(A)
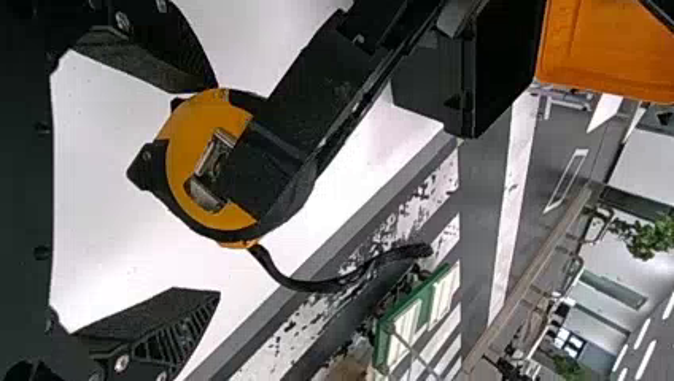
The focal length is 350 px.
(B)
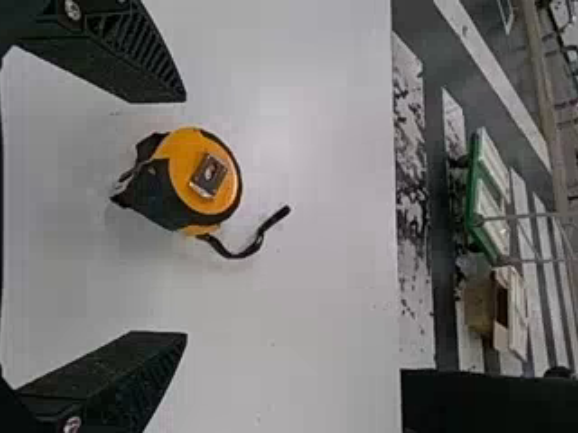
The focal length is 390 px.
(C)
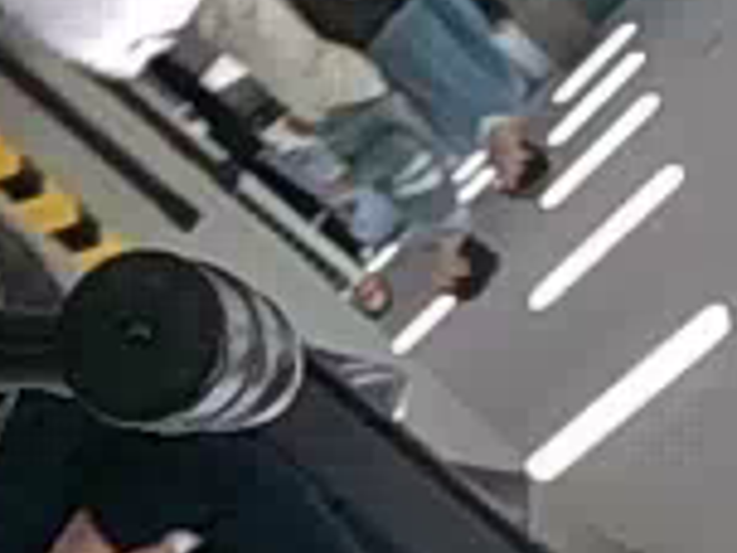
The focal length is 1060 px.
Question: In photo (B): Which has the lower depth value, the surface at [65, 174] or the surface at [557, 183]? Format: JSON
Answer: {"value": "surface at [65, 174]"}

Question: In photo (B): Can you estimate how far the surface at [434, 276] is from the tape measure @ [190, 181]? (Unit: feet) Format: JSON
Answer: {"value_ft": 7.2}

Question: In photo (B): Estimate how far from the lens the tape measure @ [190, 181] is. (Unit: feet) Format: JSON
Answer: {"value_ft": 0.9}

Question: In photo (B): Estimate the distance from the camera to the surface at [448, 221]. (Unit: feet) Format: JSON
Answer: {"value_ft": 8.4}

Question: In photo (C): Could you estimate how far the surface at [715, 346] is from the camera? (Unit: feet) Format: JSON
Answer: {"value_ft": 14.2}

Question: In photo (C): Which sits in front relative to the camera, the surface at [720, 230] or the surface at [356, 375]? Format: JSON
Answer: {"value": "surface at [356, 375]"}

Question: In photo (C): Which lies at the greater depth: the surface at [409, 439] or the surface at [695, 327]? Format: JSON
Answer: {"value": "surface at [695, 327]"}

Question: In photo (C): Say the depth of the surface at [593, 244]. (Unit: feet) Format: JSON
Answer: {"value_ft": 22.8}

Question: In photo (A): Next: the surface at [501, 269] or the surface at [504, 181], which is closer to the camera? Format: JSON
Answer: {"value": "surface at [504, 181]"}

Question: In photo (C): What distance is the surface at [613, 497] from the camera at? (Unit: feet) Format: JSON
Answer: {"value_ft": 13.3}

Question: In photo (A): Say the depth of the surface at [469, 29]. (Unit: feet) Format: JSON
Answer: {"value_ft": 1.2}

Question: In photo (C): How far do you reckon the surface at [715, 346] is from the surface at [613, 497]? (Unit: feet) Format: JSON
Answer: {"value_ft": 2.6}

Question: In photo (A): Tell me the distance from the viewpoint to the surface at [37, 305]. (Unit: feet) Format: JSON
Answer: {"value_ft": 0.3}

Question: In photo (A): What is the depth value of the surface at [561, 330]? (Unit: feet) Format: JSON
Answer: {"value_ft": 36.7}

